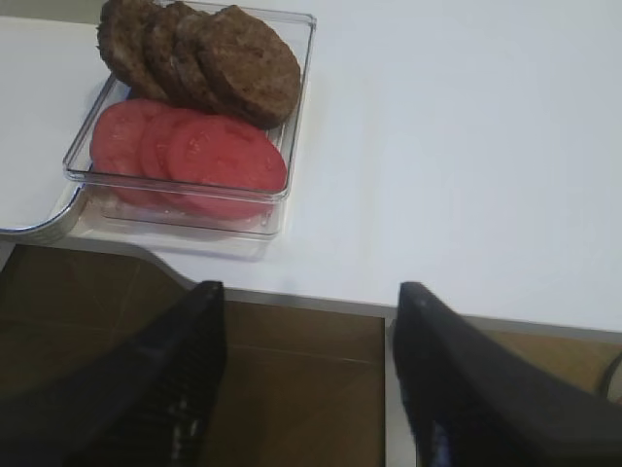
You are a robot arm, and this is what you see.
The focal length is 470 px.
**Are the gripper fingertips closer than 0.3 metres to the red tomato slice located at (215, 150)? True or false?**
True

